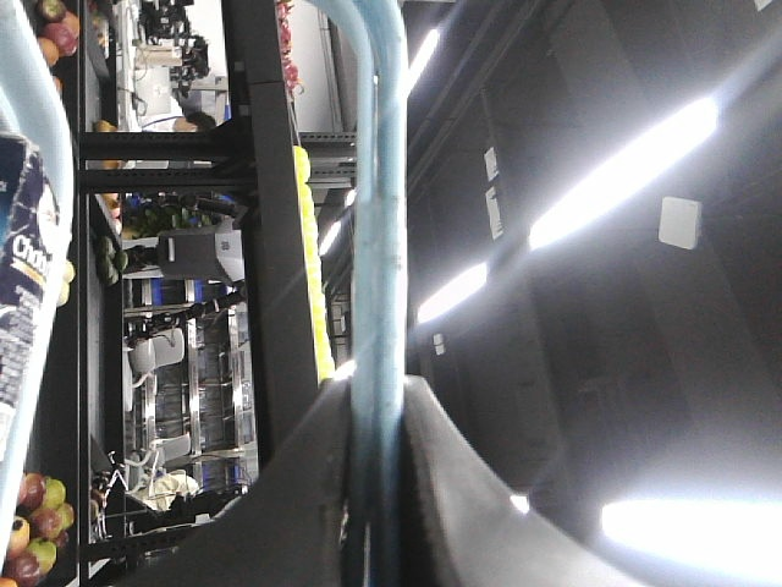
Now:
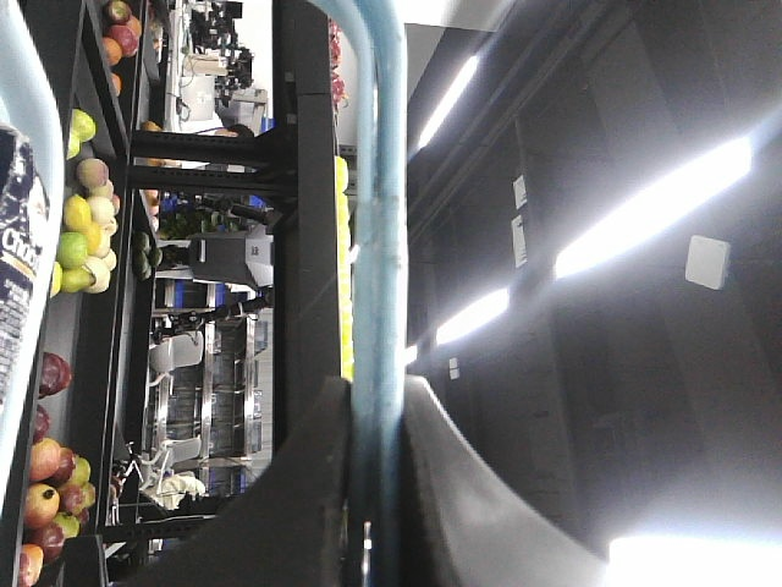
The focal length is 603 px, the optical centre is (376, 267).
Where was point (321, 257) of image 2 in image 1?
[288, 252]
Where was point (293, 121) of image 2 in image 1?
[247, 113]
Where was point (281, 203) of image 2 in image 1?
[245, 197]
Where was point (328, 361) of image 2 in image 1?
[302, 356]
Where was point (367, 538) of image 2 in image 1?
moved
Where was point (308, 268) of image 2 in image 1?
[275, 264]
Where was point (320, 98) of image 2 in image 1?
[273, 86]
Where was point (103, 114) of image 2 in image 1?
hidden
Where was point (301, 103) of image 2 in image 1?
[253, 93]
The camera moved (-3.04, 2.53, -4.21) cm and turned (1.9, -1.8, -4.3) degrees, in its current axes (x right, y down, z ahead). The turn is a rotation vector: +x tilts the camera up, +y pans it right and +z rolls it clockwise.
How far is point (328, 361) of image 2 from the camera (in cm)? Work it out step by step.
Same point in image 1: (302, 356)
Lens distortion: small
Corrected for the turn = (302, 356) rotated by (-1.9, 1.8, 4.3) degrees = (314, 371)
Disparity in x = 314 - 328 = -14 px
Pixels from centre = 314 - 376 = -62 px
Depth = (focal length * move right - pixels from centre * move ahead) / disparity = (603 * (-3.04) - (-62) * (-4.21)) / (-14) = (-1833.12 - 261.02) / (-14) = -2094.14 / (-14) = 149.6 cm
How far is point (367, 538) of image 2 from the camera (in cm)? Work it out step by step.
Same point in image 1: it moved, so can't triangulate
Depth ≈ 9.4 cm
